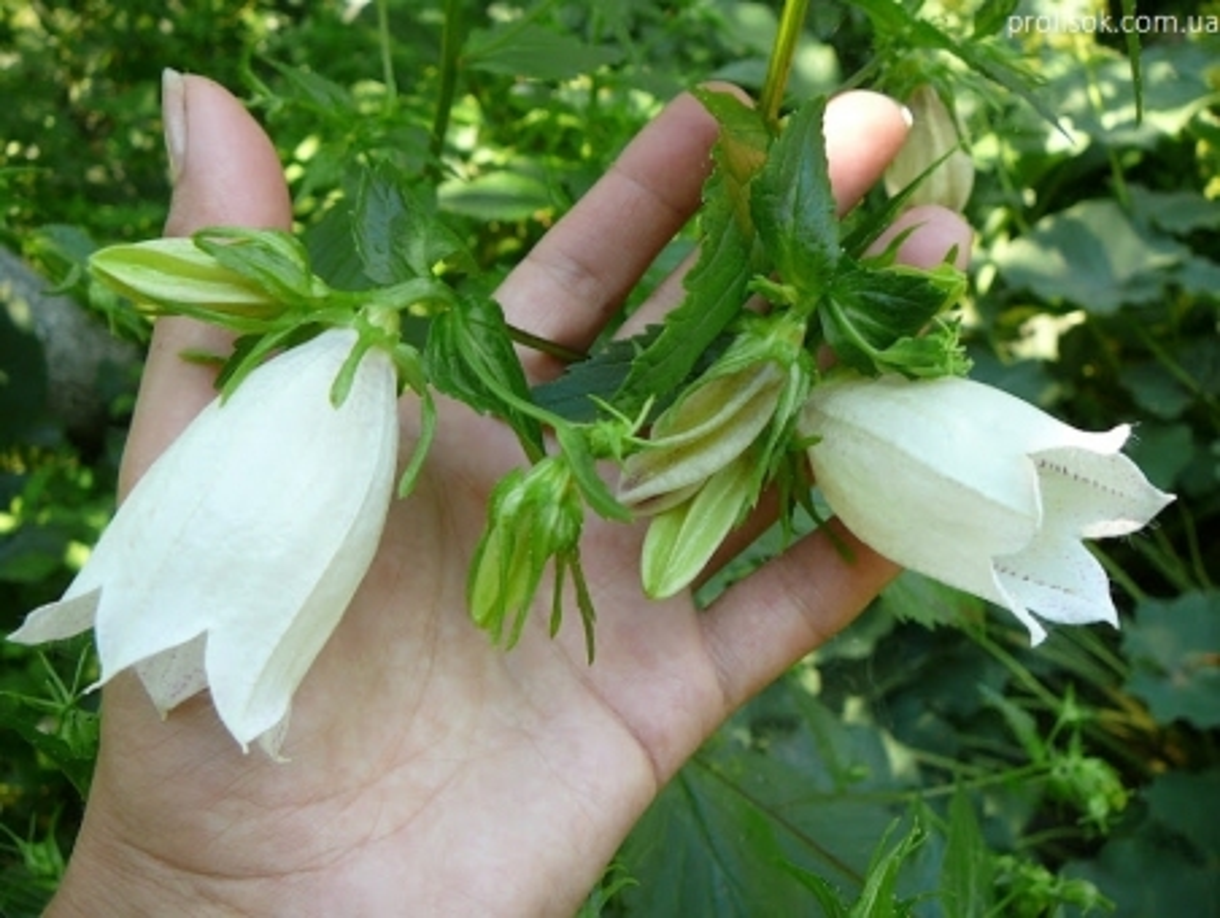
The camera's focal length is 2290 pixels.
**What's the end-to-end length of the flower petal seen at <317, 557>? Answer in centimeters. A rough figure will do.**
About 5 cm

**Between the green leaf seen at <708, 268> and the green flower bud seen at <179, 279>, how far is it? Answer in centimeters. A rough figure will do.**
About 6 cm

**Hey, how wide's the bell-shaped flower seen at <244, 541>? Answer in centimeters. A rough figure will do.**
About 3 cm

